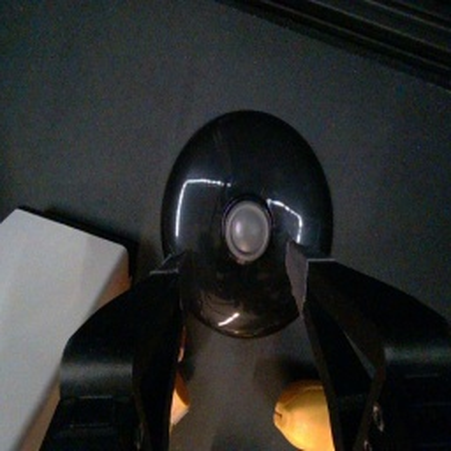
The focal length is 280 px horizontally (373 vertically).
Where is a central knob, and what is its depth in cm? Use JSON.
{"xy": [245, 226], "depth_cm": 16.0}
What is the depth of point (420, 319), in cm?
7.5
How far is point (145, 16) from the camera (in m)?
0.177
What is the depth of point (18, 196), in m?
0.187
